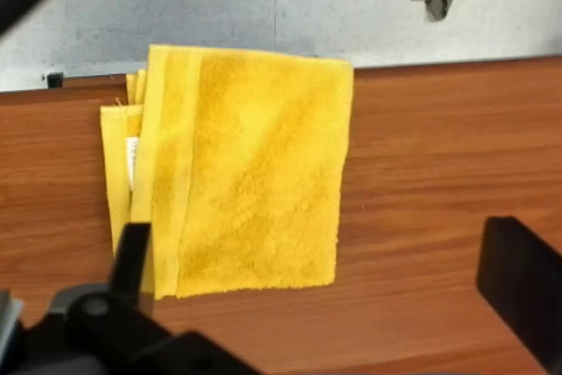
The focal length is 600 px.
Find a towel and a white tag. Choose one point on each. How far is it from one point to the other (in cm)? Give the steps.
Towel: at (241, 112), depth ≈ 41.5 cm
White tag: at (132, 141), depth ≈ 40.9 cm
Difference across the image ≈ 7.7 cm
Depth difference = 41.5 - 40.9 = 0.6 cm
Distance = √(difference across the image² + depth difference²) = √(7.7² + 0.6²) = 7.7 cm
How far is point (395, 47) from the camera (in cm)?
120.8
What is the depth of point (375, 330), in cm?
51.0
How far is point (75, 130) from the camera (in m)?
0.425
